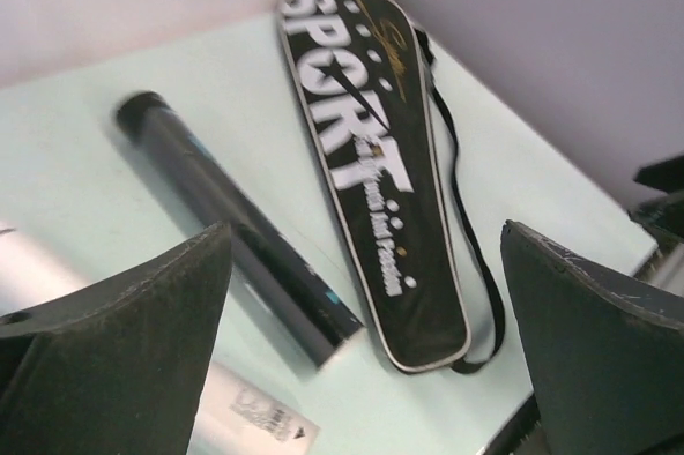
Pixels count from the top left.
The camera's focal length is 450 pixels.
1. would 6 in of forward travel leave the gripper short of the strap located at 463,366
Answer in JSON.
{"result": false}
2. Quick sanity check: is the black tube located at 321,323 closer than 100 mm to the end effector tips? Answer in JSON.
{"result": false}
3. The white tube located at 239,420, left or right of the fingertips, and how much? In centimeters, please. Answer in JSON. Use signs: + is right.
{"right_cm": -11.0}
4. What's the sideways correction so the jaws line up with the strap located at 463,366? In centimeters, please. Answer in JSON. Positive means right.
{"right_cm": 10.3}
